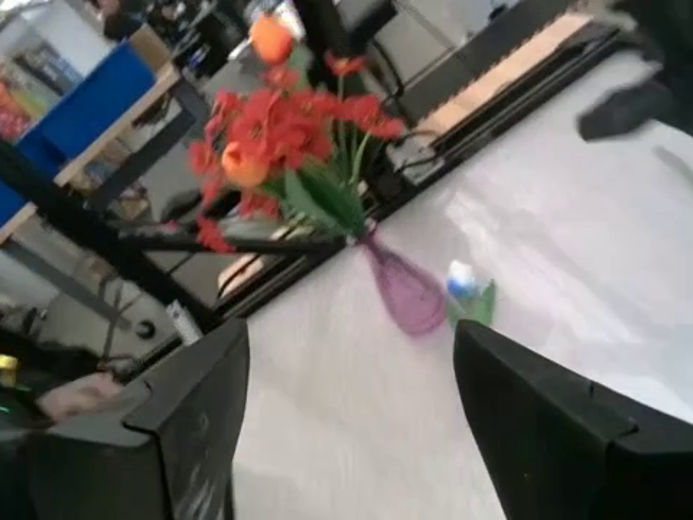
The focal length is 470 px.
### Which would the camera see as farther away: the spot at pixel (32, 163) or the spot at pixel (182, 487)? Answer in a sentence.
The spot at pixel (32, 163) is farther.

### Give the depth of the spot at pixel (188, 127) relative to the camera. Report lengths in metres. Tell me briefly.
2.738 m from the camera.

### dist the spot at pixel (443, 386) to the spot at pixel (513, 319) in metres? Tell me briefly.
Around 0.098 m, point to point.

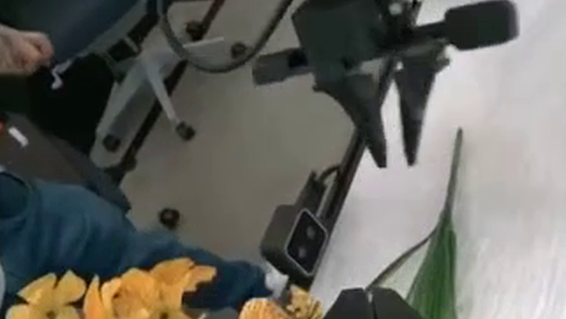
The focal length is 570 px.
### Which would the camera see as farther away: the spot at pixel (320, 117) or the spot at pixel (491, 16)? Answer in a sentence.
The spot at pixel (320, 117) is farther.

### Give the depth of the spot at pixel (170, 69) relative to the camera. Report lengths in metres. Tell me briefly.
2.383 m from the camera.

### dist the spot at pixel (491, 16) to the spot at pixel (404, 249) in metres? Tell me briefly.
Around 0.185 m, point to point.

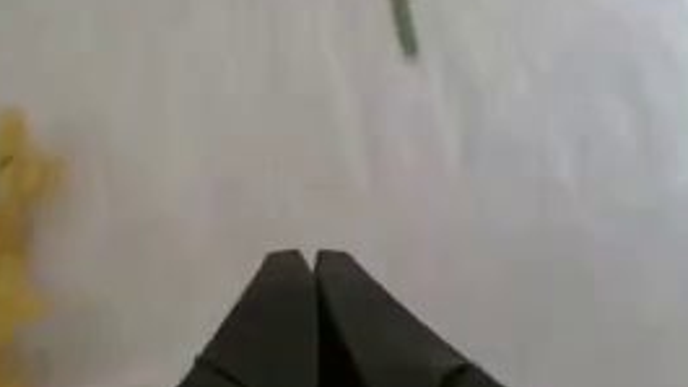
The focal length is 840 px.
### Give the depth of the spot at pixel (268, 63) relative to the camera. Report lengths in metres. Tell me briefly.
0.260 m from the camera.

### dist the spot at pixel (349, 32) to the spot at pixel (284, 359) in metres? Tell me briefly.
Around 0.191 m, point to point.

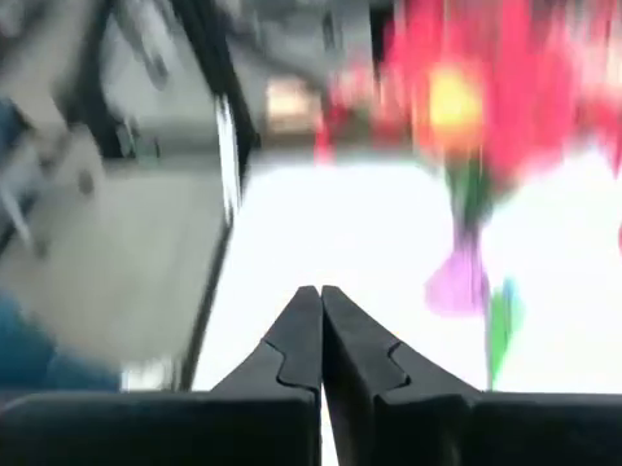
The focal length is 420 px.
### Give the depth of the spot at pixel (595, 188) relative to the camera. Report lengths in metres. Tell me briefly.
0.532 m from the camera.

### dist the spot at pixel (395, 289) to the spot at pixel (595, 188) in metres? Tell me briefly.
Around 0.276 m, point to point.

